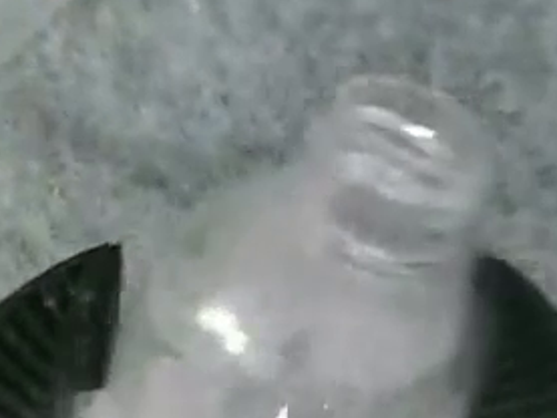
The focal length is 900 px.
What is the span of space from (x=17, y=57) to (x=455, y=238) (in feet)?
0.20

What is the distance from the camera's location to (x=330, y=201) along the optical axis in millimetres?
112

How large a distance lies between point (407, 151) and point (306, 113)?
0.01 metres

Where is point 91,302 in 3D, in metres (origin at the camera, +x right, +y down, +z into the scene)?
(-0.023, 0.012, 0.114)

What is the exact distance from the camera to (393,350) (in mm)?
117

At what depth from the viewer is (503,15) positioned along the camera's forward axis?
0.11 m

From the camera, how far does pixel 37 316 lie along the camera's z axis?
0.363 ft

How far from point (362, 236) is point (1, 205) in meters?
0.06

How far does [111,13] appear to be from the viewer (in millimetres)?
114

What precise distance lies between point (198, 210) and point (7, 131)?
29 millimetres

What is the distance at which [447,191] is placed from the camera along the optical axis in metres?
0.11

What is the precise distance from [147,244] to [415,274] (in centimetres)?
4.1

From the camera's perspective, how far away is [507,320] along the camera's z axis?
0.369 ft

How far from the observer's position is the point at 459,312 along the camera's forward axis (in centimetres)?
11.6

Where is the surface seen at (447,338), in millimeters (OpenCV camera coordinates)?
(21, 16, 115)

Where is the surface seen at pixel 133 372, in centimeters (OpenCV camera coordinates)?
(-1.9, 2.2, 12.3)

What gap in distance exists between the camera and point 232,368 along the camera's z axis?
0.12 metres

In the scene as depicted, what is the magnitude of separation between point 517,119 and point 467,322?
0.03 m
